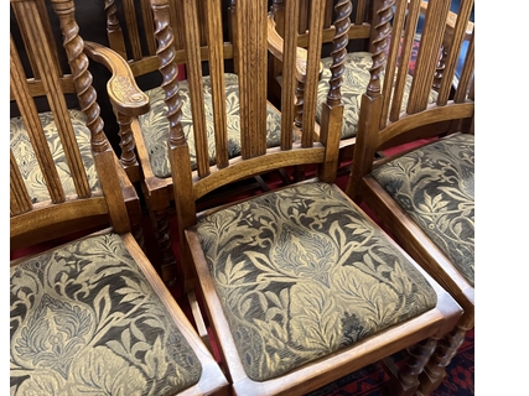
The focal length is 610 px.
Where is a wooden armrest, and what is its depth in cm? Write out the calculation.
Location: (119, 81)
Edge pixels: (94, 42), (140, 114)
Span in pixels = sqrt((140 - 94)^2 + (114 - 42)^2) = 85 px
Real span: about 19.0 cm
Distance from the camera = focal length * real span / span in pixels = 610 * 19.0 / 85 = 136.4 cm
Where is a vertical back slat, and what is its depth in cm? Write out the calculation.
Location: (55, 94)
Edge pixels: (27, 3), (84, 196)
Span in pixels = sqrt((84 - 27)^2 + (196 - 3)^2) = 201 px
Real span: about 38.7 cm
Distance from the camera = focal length * real span / span in pixels = 610 * 38.7 / 201 = 117.4 cm
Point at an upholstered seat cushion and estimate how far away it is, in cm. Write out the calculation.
Location: (306, 277)
Edge pixels: (207, 258), (435, 302)
Span in pixels = sqrt((435 - 207)^2 + (302 - 258)^2) = 232 px
Real span: about 47.7 cm
Distance from the camera = focal length * real span / span in pixels = 610 * 47.7 / 232 = 125.4 cm
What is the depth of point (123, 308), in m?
1.172
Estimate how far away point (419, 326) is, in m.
1.228
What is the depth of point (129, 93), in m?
1.329
